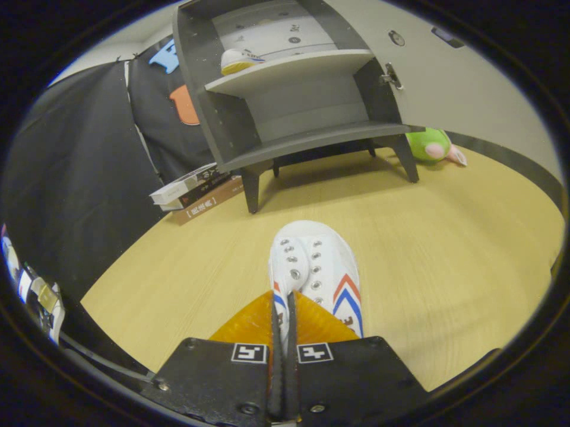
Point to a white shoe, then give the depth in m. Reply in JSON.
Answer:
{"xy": [319, 267], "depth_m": 0.164}

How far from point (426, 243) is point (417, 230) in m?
0.028

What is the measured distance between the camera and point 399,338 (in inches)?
4.13

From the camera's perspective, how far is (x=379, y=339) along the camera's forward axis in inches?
2.53

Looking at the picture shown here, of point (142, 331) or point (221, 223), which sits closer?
point (142, 331)

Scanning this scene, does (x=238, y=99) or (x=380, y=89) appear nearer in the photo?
(x=380, y=89)

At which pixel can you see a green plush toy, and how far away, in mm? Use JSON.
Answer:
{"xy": [430, 145], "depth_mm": 336}

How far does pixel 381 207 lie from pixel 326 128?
28.0 cm

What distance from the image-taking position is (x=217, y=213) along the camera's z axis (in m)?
0.489

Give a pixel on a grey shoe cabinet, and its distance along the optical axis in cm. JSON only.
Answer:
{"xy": [297, 112], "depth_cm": 48.7}

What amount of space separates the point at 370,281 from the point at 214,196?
1.601 feet

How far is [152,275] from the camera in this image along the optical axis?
0.315 meters

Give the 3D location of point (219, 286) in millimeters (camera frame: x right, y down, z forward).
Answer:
(-88, 114, 237)

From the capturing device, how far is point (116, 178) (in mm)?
713

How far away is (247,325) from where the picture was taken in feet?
0.302

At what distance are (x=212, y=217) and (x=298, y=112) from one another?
41.2 centimetres

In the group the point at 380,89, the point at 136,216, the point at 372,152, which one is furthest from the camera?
the point at 136,216

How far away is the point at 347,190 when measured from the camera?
363 mm

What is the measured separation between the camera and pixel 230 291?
0.223 m

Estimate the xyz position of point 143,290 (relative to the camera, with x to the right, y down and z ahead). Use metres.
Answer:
(-0.275, 0.170, 0.274)
